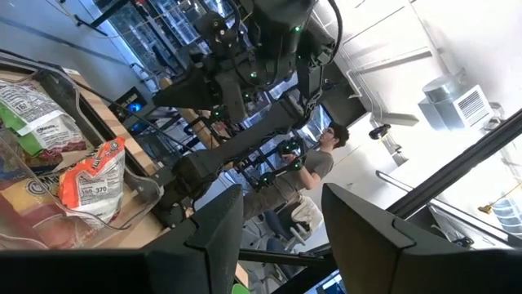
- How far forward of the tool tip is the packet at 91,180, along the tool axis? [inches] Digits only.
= 7.5
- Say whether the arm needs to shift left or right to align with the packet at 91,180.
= left
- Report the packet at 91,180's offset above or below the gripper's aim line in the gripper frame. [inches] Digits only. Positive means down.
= 3.5
